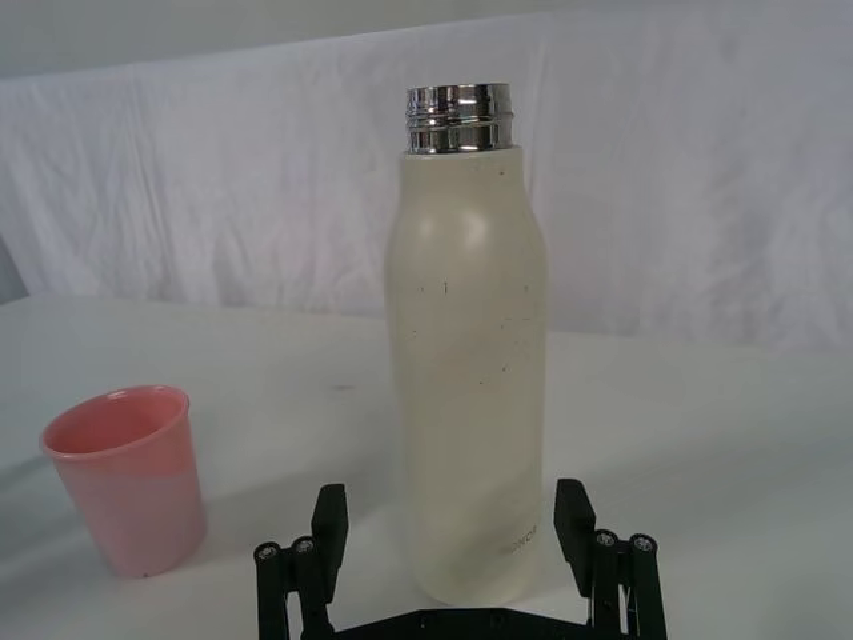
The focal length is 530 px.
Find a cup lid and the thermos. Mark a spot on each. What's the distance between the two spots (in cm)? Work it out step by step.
Cup lid: pixel (125, 478), depth: about 24.7 cm
Thermos: pixel (467, 362), depth: about 19.1 cm
Offset in the image plane: about 16.8 cm
Depth offset = 24.7 - 19.1 = 5.6 cm
Distance = sqrt(offset in the image plane^2 + depth offset^2) = sqrt(16.8^2 + 5.6^2) = 17.7 cm
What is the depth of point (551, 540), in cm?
28.5
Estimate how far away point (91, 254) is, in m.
0.82
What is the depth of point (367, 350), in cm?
54.3
